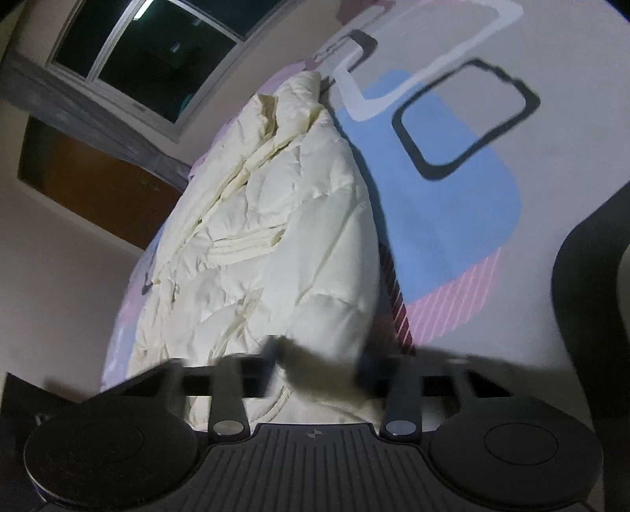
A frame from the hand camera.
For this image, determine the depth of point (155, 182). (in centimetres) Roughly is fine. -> Approximately 208 centimetres.
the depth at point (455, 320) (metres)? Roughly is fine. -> It's roughly 0.13 metres from the lens.
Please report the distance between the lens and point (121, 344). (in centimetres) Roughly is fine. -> Approximately 73 centimetres.
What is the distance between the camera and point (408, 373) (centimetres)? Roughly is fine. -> About 8 centimetres.
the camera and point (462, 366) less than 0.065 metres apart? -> No.
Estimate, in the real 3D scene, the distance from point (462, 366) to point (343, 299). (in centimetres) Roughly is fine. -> Roughly 6 centimetres.
